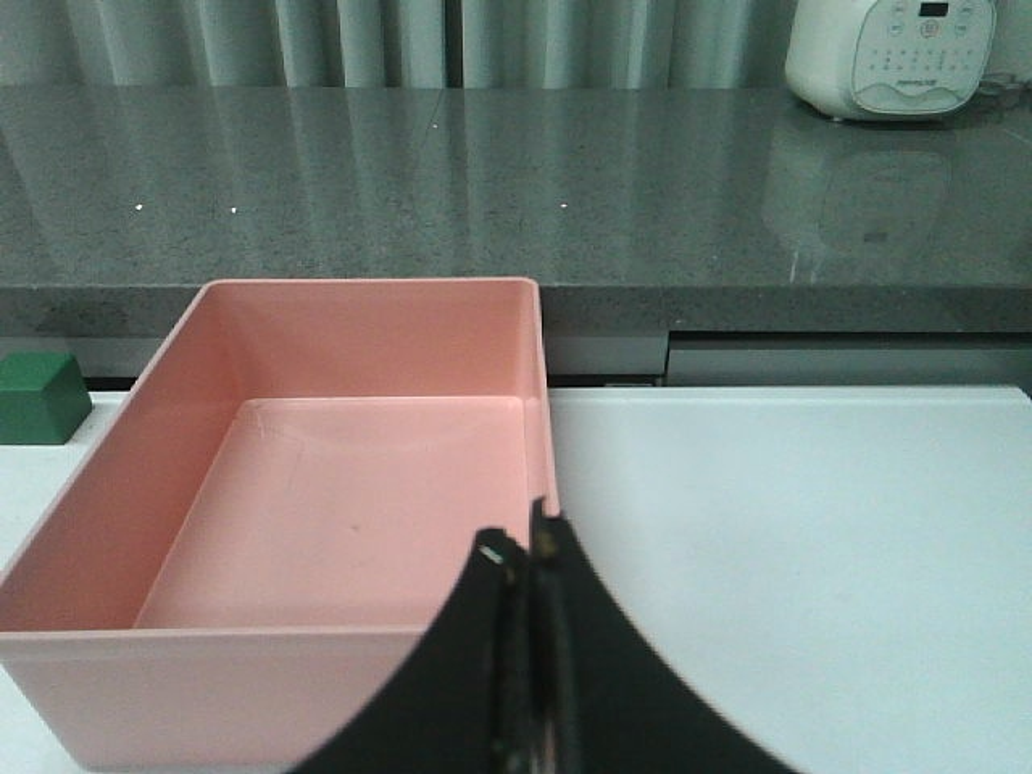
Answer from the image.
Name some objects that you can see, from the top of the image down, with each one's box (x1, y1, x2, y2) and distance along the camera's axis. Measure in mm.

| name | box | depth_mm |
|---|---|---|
| white rice cooker | [785, 0, 997, 119] | 888 |
| pink plastic bin | [0, 279, 558, 769] | 536 |
| green block | [0, 352, 92, 445] | 555 |

